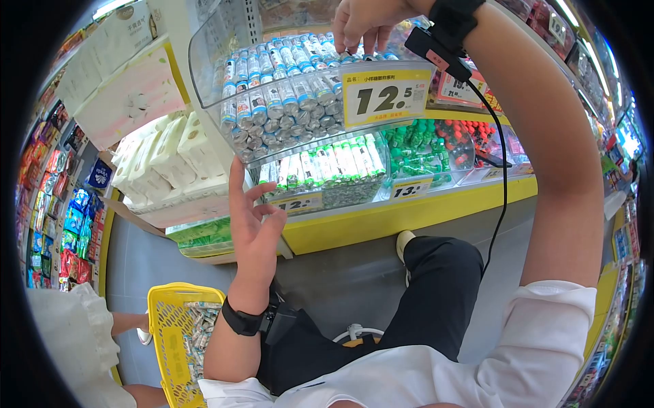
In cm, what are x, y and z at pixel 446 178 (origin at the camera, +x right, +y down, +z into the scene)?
(30.3, -9.1, 50.8)

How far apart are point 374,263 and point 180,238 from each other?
0.732 m

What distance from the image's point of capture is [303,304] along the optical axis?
75.4 cm

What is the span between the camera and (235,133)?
17.5 cm

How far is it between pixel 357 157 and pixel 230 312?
34.4 centimetres

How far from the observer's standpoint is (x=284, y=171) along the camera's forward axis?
36.0cm

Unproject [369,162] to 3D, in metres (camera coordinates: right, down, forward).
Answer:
(0.067, -0.095, 0.392)

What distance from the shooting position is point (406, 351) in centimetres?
25.0

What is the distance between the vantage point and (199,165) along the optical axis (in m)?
0.301

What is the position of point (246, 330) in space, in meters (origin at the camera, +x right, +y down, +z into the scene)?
(-0.112, 0.150, 0.216)

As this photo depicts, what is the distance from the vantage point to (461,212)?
0.891 meters

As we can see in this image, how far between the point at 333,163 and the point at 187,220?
0.370 metres

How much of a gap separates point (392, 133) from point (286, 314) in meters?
0.486

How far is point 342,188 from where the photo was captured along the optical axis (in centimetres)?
40.7

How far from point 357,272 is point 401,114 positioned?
70.5 cm

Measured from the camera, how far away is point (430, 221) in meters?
0.854

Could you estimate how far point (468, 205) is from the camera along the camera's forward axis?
879 millimetres
